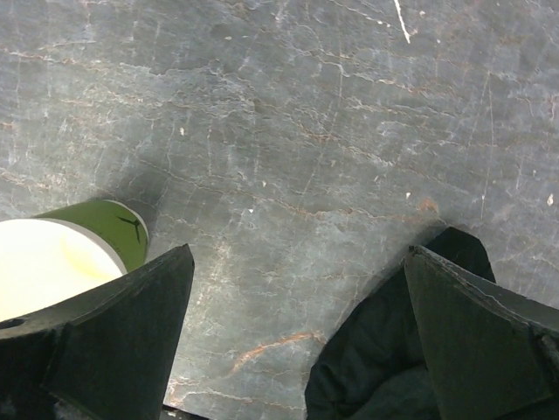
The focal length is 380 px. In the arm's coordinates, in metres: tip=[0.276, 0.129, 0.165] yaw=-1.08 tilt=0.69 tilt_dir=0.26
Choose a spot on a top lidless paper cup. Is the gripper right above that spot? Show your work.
Top lidless paper cup: at (24, 262)
Going straight down, the gripper lands at: (264, 189)
Gap right in the picture ≈ -0.137 m
Gap up in the picture ≈ -0.022 m
Picture right, in the arm's axes = (cos(yaw), sin(yaw)) = (cos(-1.08), sin(-1.08)) = (0.471, -0.882)
Picture up, in the arm's axes = (-sin(yaw), cos(yaw)) = (0.882, 0.471)
Move = gap right × picture right + gap up × picture up = -0.137 × (0.471, -0.882) + (-0.022) × (0.882, 0.471) = (-0.084, 0.110) m
Goal = tip + move = (0.276, 0.129) + (-0.084, 0.110) = (0.192, 0.239) m
Distance to move = √((-0.084)² + 0.110²) = 0.138 m
Lined up (within 0.02 m)? 0.138 ≥ 0.02, so no
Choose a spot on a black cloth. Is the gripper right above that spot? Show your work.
Black cloth: at (369, 378)
Going straight down, the gripper lands at: (264, 189)
Gap right in the picture ≈ 0.079 m
Gap up in the picture ≈ -0.153 m
Picture right, in the arm's axes = (cos(yaw), sin(yaw)) = (cos(-1.08), sin(-1.08)) = (0.471, -0.882)
Picture up, in the arm's axes = (-sin(yaw), cos(yaw)) = (0.882, 0.471)
Move = gap right × picture right + gap up × picture up = 0.079 × (0.471, -0.882) + (-0.153) × (0.882, 0.471) = (-0.098, -0.142) m
Goal = tip + move = (0.276, 0.129) + (-0.098, -0.142) = (0.178, -0.013) m
Distance to move = √((-0.098)² + (-0.142)²) = 0.173 m
Lined up (within 0.02 m)? 0.173 ≥ 0.02, so no
